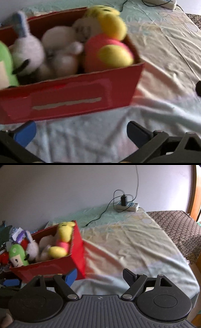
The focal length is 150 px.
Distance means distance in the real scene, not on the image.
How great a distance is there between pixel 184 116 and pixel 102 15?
26.8 centimetres

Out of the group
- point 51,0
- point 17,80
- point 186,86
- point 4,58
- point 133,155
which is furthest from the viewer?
point 51,0

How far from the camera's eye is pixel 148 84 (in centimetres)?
33.8

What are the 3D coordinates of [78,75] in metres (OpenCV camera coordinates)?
(-0.029, -0.008, 0.194)

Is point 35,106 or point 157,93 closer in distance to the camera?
point 35,106

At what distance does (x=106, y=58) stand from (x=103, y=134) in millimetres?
150

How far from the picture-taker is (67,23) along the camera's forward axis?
32.0 cm

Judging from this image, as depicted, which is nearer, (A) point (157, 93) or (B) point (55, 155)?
(B) point (55, 155)

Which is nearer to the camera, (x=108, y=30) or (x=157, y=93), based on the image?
(x=108, y=30)

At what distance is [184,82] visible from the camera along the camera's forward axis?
344 mm

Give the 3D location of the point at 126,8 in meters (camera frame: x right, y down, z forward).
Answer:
(0.113, -0.294, 0.548)

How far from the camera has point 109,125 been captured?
28.1cm

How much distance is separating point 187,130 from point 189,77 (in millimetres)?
155

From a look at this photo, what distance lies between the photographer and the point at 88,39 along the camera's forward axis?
0.256m

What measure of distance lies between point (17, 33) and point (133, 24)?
0.385 m

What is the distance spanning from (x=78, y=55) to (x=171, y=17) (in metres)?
0.490

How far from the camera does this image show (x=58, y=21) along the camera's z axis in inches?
12.19

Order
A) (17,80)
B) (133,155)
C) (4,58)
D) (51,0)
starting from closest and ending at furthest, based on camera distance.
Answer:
1. (133,155)
2. (4,58)
3. (17,80)
4. (51,0)

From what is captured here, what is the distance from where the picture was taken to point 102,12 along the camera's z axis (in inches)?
9.44

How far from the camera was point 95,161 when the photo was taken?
0.240 m

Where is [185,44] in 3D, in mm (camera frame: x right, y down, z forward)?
(287, -123, 429)

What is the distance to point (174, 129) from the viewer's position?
0.273 m
